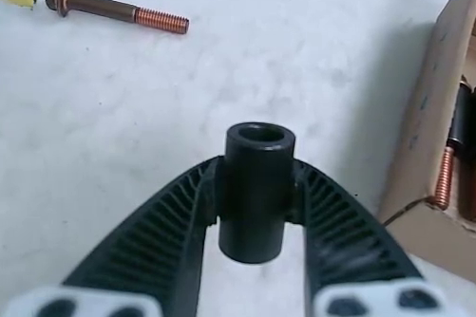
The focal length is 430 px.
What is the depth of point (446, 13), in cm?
24.9
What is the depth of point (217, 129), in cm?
21.0
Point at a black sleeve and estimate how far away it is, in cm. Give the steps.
Location: (257, 197)
Endpoints: (259, 122), (259, 264)
Span in pixels = 264 - 122 = 142 px
Physical span ≈ 4.4 cm
Distance from the camera = focal length × physical span / span in pixels = 430 × 4.4 / 142 = 13.3 cm
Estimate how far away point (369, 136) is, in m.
0.219
